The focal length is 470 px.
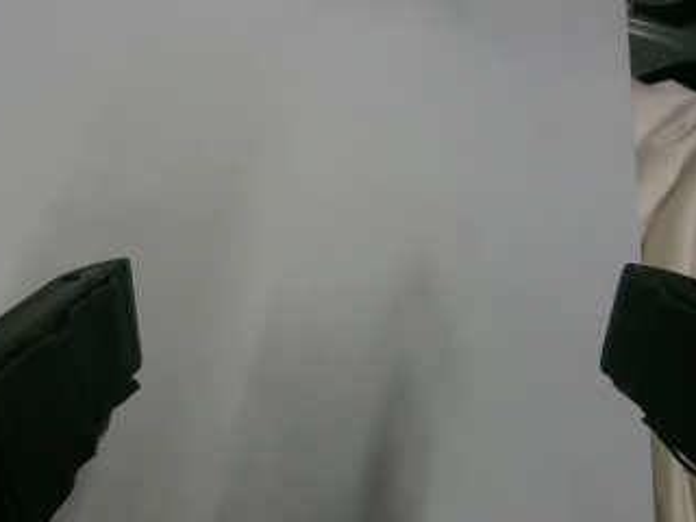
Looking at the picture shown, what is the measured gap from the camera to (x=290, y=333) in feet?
0.487

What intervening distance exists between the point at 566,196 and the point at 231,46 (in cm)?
14.4

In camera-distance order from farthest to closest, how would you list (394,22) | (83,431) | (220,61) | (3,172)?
(394,22) → (220,61) → (3,172) → (83,431)

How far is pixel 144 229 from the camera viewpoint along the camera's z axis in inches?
5.98

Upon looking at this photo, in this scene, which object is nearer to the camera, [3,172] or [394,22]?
[3,172]

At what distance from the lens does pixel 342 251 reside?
162mm

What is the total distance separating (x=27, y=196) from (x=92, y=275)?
96 mm

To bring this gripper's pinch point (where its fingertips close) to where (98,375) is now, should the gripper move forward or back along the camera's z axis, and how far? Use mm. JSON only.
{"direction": "back", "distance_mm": 38}

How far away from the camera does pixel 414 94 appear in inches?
7.50

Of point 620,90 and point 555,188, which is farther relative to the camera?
point 620,90

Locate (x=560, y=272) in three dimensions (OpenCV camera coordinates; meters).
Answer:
(0.076, 0.004, 0.173)

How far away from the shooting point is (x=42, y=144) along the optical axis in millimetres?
156

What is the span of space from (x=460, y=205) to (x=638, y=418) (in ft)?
0.302

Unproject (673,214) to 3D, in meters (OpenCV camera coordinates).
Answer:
(0.144, -0.021, 0.215)

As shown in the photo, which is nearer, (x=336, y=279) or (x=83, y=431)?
(x=83, y=431)

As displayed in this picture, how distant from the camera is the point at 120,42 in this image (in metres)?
0.176

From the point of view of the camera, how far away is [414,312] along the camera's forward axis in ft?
0.520

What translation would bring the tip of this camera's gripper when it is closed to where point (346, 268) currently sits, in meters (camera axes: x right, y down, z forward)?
(-0.005, -0.004, 0.047)

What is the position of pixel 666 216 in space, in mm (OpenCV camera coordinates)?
(142, -20, 216)

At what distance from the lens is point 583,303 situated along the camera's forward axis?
0.558ft

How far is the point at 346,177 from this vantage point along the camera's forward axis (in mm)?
172

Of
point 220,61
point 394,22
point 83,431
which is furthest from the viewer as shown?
point 394,22

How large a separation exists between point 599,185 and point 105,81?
193 millimetres

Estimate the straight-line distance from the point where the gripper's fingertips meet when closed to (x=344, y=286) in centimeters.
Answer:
4.5

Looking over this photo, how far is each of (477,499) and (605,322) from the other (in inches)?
3.01

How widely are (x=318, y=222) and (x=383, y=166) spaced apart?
0.114ft

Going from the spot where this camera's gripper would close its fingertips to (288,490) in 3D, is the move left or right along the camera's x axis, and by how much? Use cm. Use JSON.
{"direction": "left", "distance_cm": 2.2}
